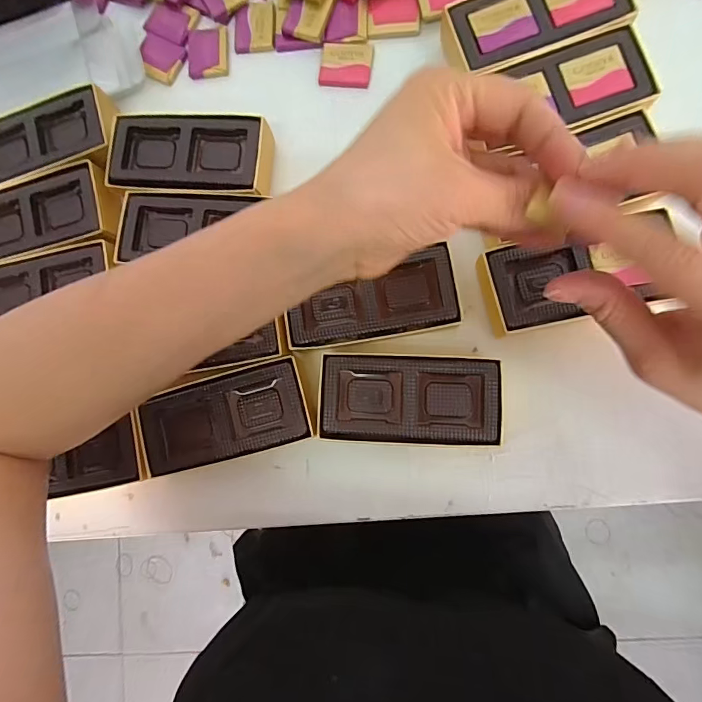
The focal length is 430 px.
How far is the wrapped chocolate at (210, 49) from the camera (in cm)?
34.5
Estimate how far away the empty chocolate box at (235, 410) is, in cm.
29.6
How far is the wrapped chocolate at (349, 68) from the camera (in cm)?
32.7
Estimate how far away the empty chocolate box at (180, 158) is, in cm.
31.8
